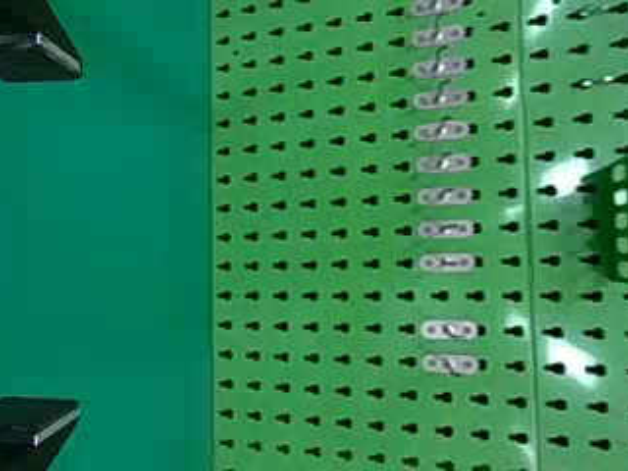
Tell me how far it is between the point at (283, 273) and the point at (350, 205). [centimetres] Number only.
15.6
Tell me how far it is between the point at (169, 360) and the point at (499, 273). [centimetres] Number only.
50.7
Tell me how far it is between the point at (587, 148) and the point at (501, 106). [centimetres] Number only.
12.9
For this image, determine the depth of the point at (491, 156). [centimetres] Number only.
64.1
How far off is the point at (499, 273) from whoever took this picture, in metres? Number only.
0.631
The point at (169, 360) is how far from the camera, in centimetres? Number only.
63.2
